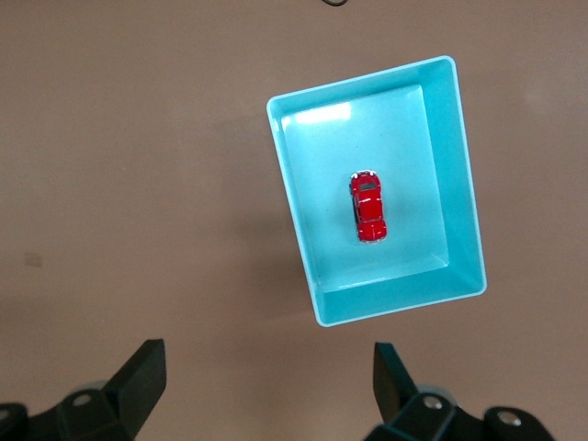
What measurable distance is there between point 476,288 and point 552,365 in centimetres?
26.8

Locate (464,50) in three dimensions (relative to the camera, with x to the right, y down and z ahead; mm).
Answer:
(252, -257, 527)

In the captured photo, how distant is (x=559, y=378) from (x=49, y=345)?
2.952 ft

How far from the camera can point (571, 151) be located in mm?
549

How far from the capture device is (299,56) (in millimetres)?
534

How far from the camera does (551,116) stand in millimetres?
541

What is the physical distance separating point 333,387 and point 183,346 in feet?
0.902

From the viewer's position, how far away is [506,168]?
55.6cm

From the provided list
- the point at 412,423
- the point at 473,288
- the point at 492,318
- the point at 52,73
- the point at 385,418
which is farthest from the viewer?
the point at 492,318

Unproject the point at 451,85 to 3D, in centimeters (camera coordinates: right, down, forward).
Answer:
(19.9, -17.4, 45.1)

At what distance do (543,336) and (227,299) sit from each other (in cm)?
54.5

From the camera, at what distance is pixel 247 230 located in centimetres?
58.2

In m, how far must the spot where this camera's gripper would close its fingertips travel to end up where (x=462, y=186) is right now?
0.416

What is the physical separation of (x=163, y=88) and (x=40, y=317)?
17.67 inches

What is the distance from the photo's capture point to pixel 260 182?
568mm

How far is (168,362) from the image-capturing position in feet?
2.051

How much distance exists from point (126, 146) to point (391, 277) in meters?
0.481

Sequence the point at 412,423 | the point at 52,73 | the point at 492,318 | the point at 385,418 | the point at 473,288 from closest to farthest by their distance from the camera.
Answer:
the point at 412,423
the point at 385,418
the point at 473,288
the point at 52,73
the point at 492,318

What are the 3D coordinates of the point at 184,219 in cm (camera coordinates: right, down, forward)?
(-18.3, -0.5, 58.0)

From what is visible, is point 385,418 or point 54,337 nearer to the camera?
point 385,418

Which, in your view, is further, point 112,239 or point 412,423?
point 112,239

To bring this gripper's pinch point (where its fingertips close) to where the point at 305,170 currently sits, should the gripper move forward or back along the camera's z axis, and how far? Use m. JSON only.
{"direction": "forward", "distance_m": 0.401}

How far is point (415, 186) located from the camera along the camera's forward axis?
22.29 inches

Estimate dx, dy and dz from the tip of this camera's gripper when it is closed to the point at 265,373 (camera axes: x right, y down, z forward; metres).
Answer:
(-0.044, 0.208, 0.462)

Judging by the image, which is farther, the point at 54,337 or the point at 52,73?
the point at 54,337

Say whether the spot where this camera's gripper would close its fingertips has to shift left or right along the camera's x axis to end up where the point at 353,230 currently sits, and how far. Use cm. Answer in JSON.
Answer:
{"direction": "right", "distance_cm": 10.4}

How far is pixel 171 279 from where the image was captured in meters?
0.599
